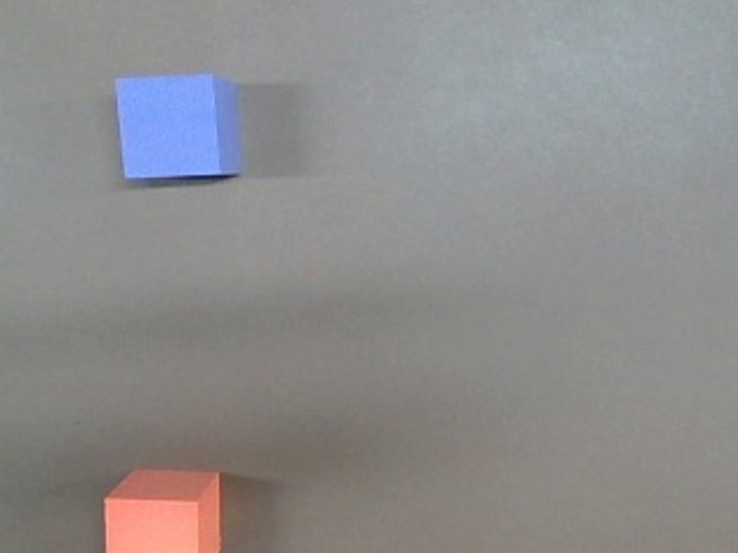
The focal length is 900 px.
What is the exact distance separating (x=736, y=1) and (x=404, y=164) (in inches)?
9.40

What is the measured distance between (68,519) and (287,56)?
1.209 feet

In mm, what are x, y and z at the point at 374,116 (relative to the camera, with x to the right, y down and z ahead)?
(5, -106, 599)

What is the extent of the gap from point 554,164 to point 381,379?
0.188 m

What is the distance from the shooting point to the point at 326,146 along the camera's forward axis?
0.604 metres

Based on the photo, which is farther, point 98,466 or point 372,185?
point 98,466

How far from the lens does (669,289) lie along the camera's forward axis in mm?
597

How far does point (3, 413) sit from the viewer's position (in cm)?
65.0

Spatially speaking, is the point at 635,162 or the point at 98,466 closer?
the point at 635,162

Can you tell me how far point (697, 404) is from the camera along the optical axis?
606mm

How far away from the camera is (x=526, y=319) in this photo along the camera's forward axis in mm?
608

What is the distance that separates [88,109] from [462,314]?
0.943 ft

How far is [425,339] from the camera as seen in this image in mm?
616

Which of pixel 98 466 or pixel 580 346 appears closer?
pixel 580 346

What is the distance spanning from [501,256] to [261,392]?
193 mm

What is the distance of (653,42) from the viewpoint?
57.7 cm

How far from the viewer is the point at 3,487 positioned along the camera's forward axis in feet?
2.159

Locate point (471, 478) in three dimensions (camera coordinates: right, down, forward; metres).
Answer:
(0.073, 0.144, 0.627)

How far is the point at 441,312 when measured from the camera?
613 mm

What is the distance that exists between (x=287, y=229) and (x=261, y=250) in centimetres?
2.3

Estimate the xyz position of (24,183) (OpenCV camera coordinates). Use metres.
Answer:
(-0.235, -0.063, 0.625)
